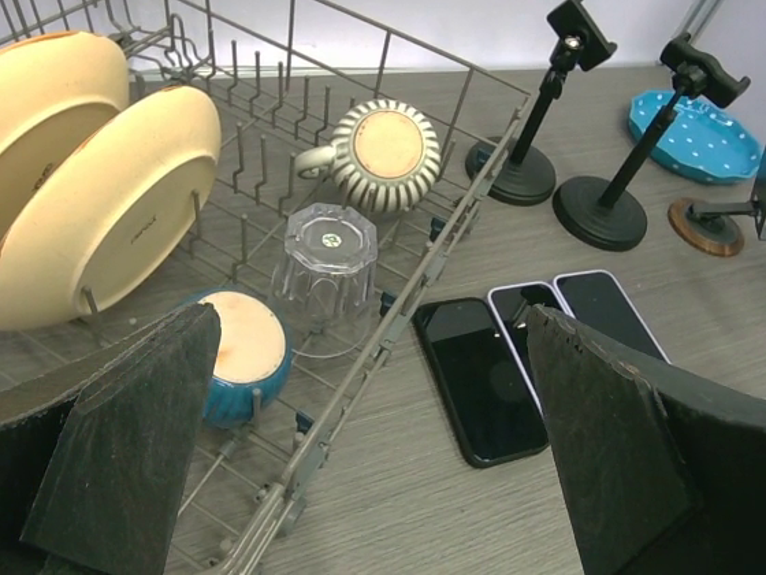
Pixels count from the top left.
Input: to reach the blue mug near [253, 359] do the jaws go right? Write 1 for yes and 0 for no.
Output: 0
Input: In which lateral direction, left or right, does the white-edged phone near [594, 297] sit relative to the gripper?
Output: The answer is right.
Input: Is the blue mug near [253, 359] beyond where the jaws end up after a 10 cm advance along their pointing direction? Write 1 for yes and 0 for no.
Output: 0
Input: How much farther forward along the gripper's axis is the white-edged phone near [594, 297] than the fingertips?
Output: Close to 22.1 cm.
